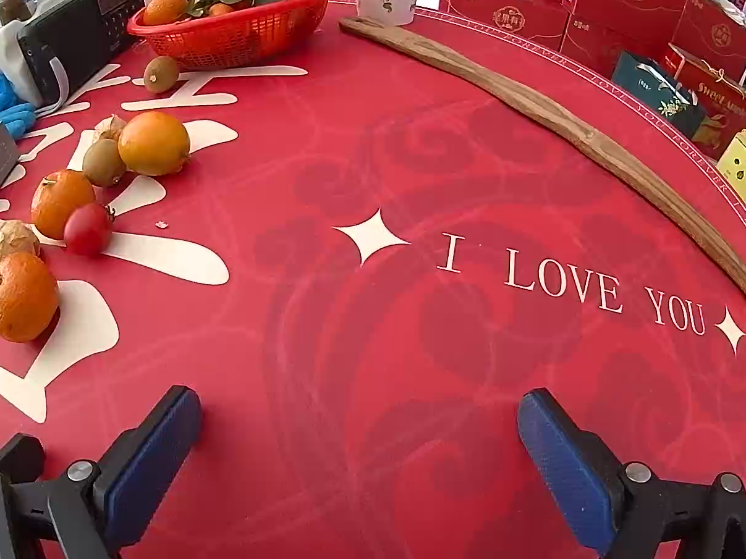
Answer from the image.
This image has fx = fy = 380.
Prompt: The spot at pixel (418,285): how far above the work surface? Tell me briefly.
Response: Its height is 0.000 m.

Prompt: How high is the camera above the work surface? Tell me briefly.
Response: The camera is at 0.116 m.

